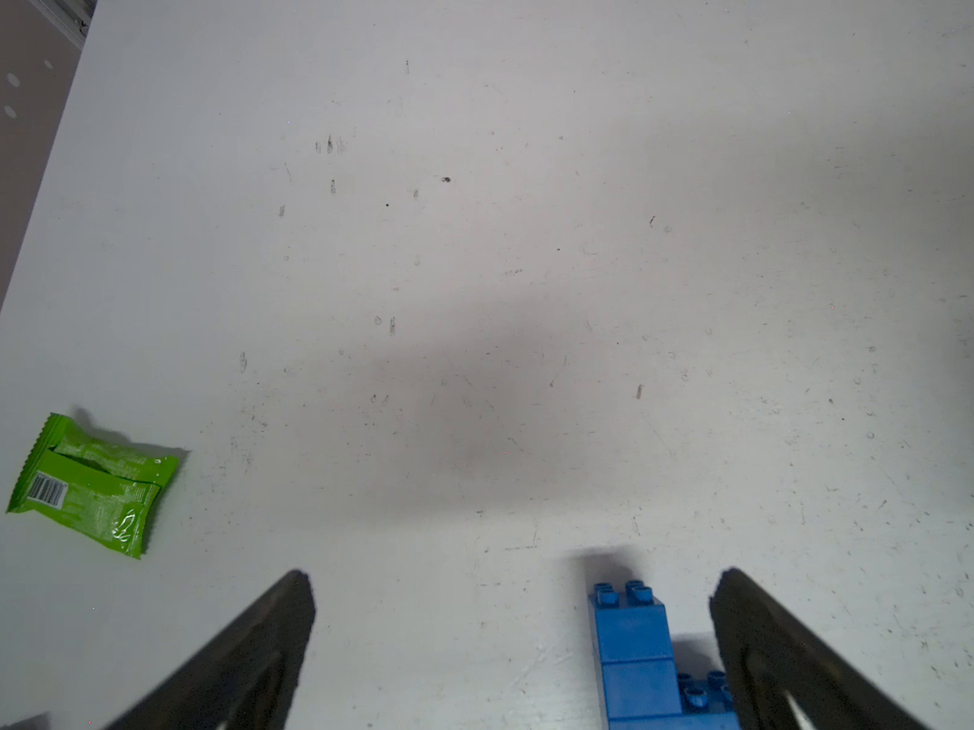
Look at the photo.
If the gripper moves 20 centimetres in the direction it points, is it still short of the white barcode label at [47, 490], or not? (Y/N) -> N
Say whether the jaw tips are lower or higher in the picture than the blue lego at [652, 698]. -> higher
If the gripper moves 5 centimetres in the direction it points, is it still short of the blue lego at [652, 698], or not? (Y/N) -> N
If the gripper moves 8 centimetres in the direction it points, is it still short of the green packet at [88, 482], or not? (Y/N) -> Y
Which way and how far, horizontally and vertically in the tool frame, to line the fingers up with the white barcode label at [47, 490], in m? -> 0.262 metres to the left, 0.080 metres down
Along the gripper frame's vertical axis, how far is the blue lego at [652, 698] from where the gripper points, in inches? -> 4.3 inches down
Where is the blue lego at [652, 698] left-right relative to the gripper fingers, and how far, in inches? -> 2.4 inches to the right
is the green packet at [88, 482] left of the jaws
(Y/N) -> Y
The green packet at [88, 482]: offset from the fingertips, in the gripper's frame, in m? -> 0.238 metres to the left, 0.076 metres down, 0.114 metres forward
